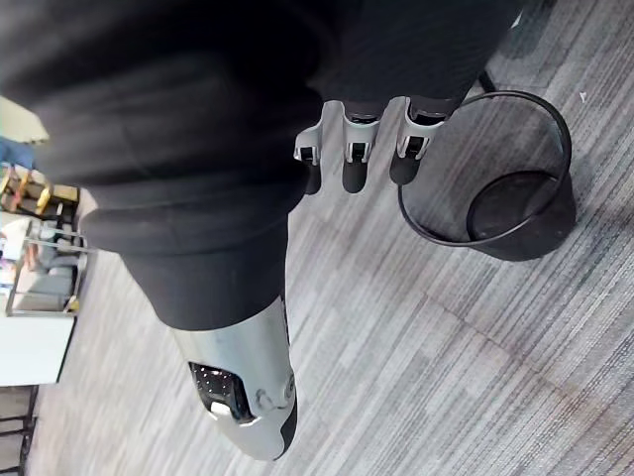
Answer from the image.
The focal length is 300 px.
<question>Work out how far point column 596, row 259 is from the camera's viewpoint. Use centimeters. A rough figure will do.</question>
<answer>I'd estimate 48 centimeters.</answer>
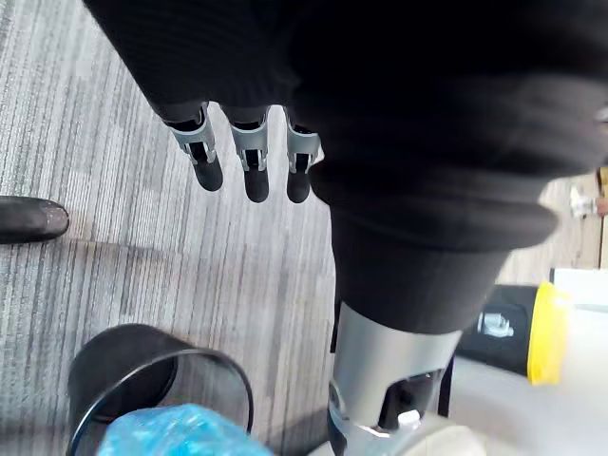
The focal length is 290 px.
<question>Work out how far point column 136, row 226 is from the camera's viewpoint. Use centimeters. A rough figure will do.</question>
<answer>I'd estimate 52 centimeters.</answer>
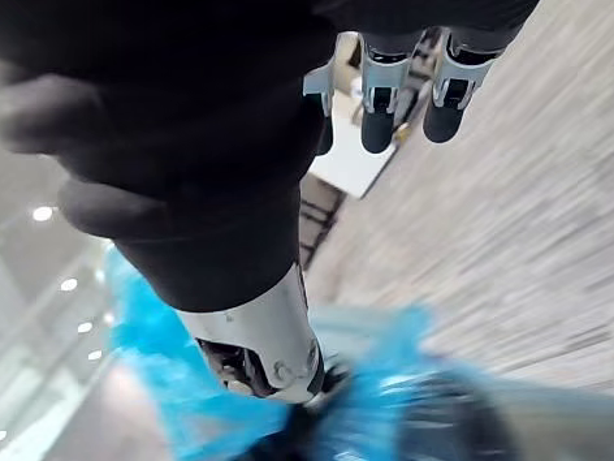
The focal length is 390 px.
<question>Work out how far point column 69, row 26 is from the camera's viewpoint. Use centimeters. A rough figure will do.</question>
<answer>I'd estimate 6 centimeters.</answer>
